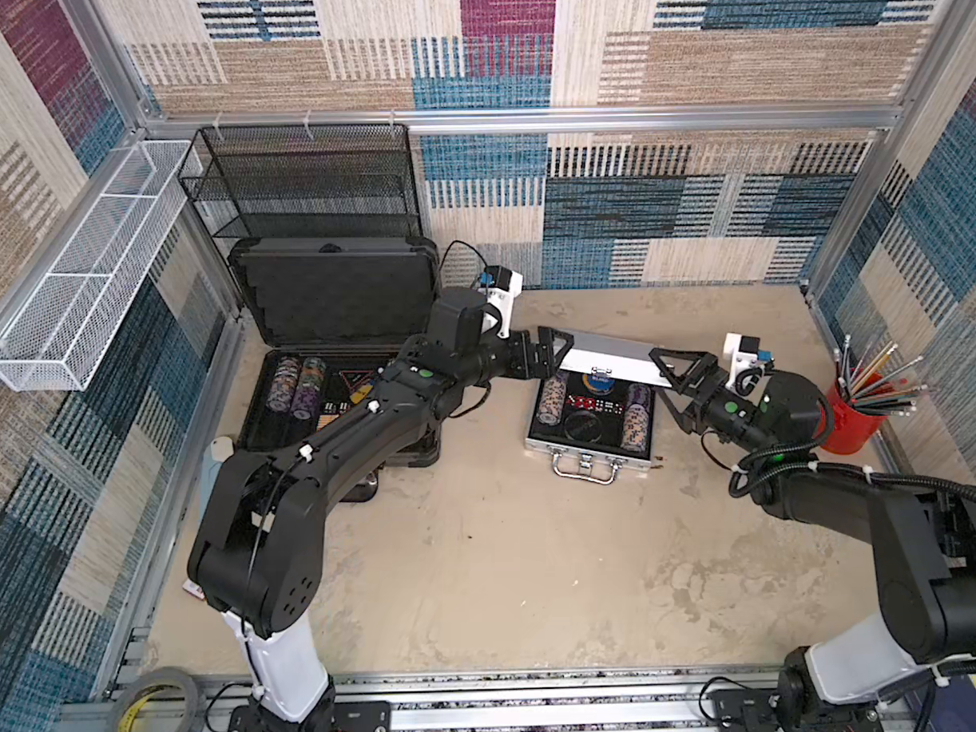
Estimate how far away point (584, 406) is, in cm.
104.0
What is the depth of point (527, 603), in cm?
84.8
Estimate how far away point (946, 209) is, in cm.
89.2
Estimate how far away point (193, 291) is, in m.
1.131
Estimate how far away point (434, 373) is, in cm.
68.0
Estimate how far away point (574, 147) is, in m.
1.028
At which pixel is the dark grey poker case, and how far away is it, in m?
(319, 315), 1.023 m
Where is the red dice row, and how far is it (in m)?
(574, 400), 1.041 m
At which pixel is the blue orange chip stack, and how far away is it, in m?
(279, 398), 1.022 m
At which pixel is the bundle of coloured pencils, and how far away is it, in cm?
(872, 386), 95.9 cm
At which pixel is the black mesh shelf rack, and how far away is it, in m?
(270, 180), 1.055 m
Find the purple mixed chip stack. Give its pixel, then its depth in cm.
(305, 399), 102.1 cm
